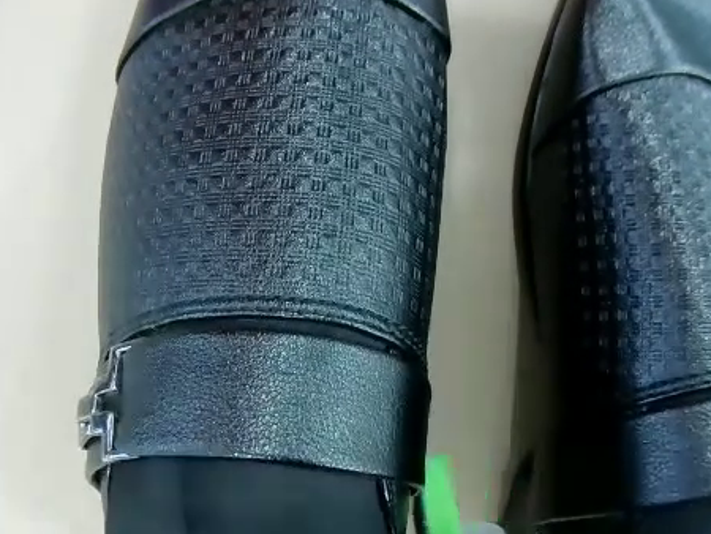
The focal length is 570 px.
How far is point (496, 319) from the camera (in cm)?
18.2
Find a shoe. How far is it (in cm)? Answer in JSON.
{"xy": [255, 409], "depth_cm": 9.0}
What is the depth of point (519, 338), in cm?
18.5
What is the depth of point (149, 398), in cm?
9.3
